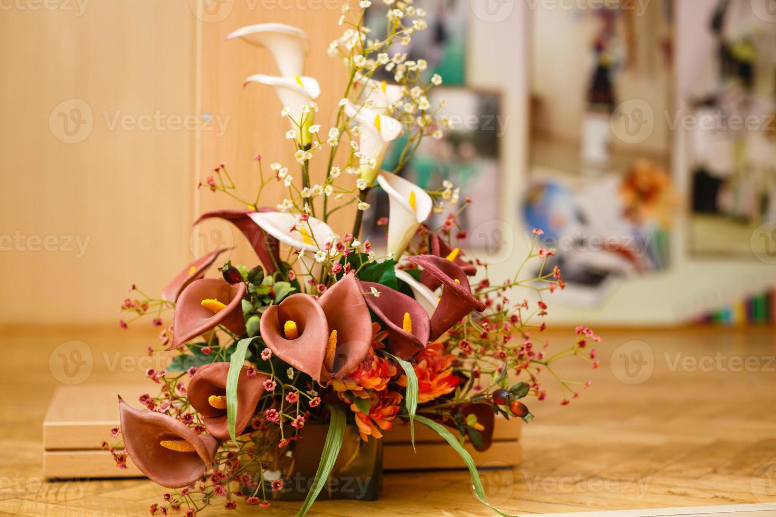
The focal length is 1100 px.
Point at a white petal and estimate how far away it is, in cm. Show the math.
Pixel: (403, 211)
Edge pixels: (398, 259), (399, 176)
Span in the image = √((399 − 398)² + (259 − 176)²) = 83 px
Actual span ≈ 7.6 cm
Depth = focal length × actual span / span in the image = 1100 × 7.6 / 83 = 100.7 cm
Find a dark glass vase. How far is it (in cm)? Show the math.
Pixel: (343, 472)
Edge pixels: (282, 470), (381, 463)
Span in the image = √((381 − 282)² + (470 − 463)²) = 99 px
Actual span ≈ 9.2 cm
Depth = focal length × actual span / span in the image = 1100 × 9.2 / 99 = 102.2 cm
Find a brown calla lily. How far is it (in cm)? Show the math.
Pixel: (345, 327)
Edge pixels: (341, 376), (349, 273)
Span in the image = √((349 − 341)² + (376 − 273)²) = 103 px
Actual span ≈ 8.7 cm
Depth = focal length × actual span / span in the image = 1100 × 8.7 / 103 = 92.9 cm
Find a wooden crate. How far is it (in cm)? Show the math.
Pixel: (102, 411)
Edge pixels: (44, 430), (517, 449)
Span in the image = √((517 − 44)² + (449 − 430)²) = 473 px
Actual span ≈ 49.0 cm
Depth = focal length × actual span / span in the image = 1100 × 49.0 / 473 = 114.0 cm
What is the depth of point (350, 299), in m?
0.914
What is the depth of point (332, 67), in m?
1.176
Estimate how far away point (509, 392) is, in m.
0.976
